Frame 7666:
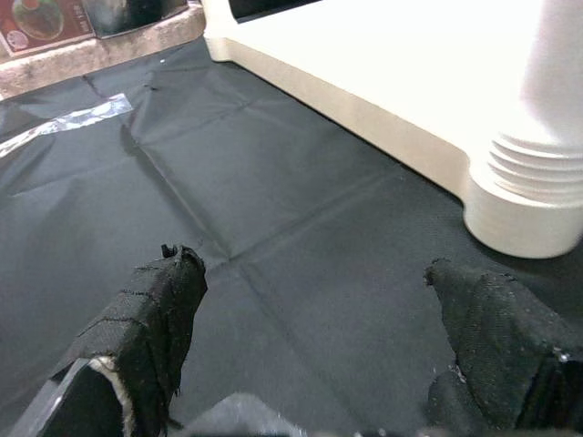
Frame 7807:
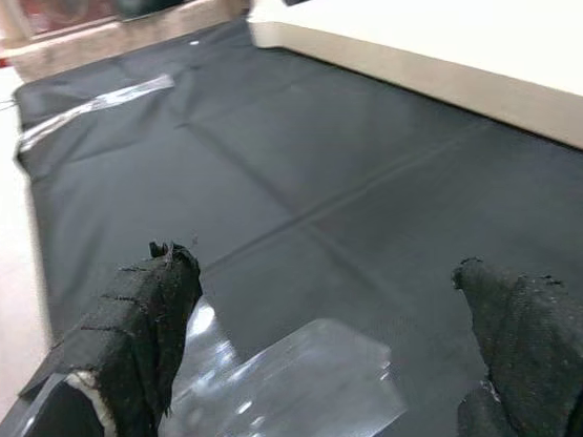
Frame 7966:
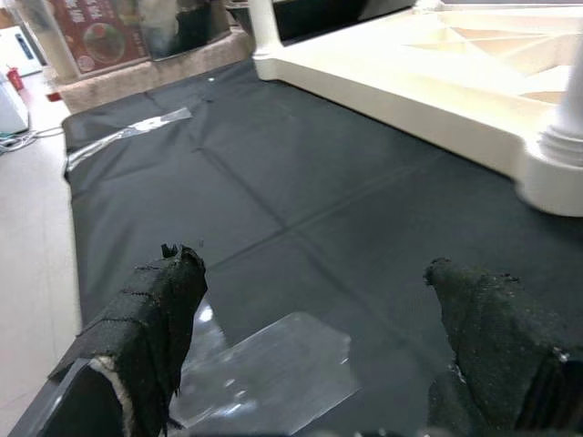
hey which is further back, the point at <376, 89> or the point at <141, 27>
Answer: The point at <141, 27>.
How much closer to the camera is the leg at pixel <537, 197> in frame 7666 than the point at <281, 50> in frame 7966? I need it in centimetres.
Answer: 43.2 cm.
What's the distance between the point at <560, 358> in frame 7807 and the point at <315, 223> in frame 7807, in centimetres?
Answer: 18.4 cm.
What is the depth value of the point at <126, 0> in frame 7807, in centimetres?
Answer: 88.9 cm.
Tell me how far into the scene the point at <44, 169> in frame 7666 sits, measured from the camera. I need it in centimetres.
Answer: 32.8 cm.
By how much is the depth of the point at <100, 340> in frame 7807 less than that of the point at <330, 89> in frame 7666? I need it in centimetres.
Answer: 24.7 cm.
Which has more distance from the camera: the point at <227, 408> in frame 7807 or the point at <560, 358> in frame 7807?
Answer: The point at <227, 408> in frame 7807.
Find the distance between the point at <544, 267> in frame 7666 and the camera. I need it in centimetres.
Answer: 17.5 cm.
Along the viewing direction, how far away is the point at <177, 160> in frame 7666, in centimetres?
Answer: 30.6 cm.
